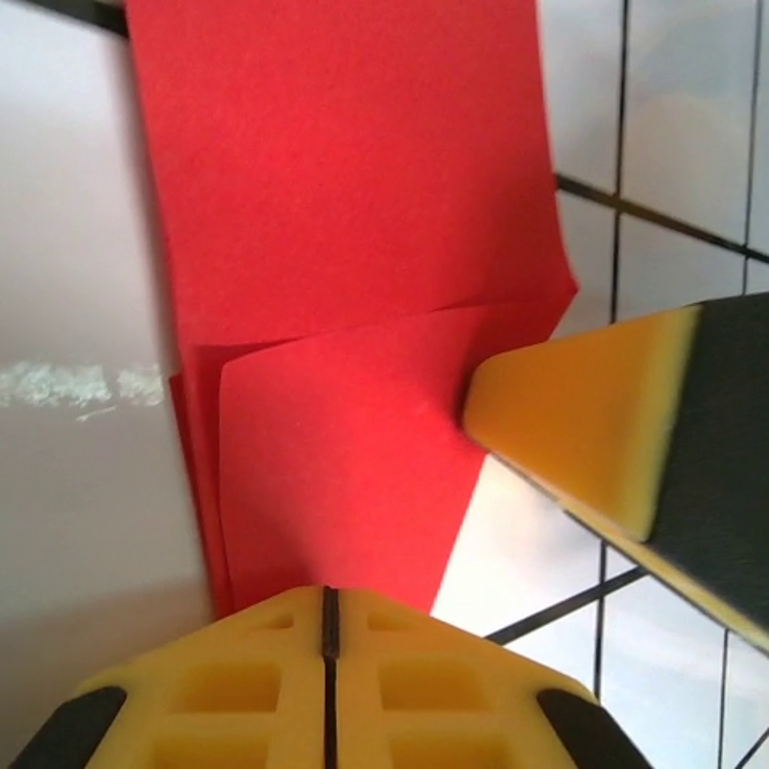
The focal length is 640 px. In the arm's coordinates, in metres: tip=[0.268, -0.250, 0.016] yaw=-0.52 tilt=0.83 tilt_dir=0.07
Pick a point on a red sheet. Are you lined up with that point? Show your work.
Red sheet: pixel (351, 156)
Where the gripper would land if lowered vertically: (298, 604)
Error right in the image ~ 0.007 m
Error up in the image ~ 0.070 m
Image right, in the arm's axes = (cos(yaw), sin(yaw)) = (cos(-0.52), sin(-0.52)) = (0.868, -0.497)
Image up, in the arm's axes = (-sin(yaw), cos(yaw)) = (0.497, 0.868)
Move = error right * image right + error up * image up = 0.007 * (0.868, -0.497) + 0.070 * (0.497, 0.868) = (0.041, 0.057) m
New position = tip + move = (0.268, -0.250) + (0.041, 0.057) = (0.309, -0.193) m
Length of the move = sqrt(0.041**2 + 0.057**2) = 0.070 m
Lined up (within 0.02 m)? 0.070 >= 0.02, so no
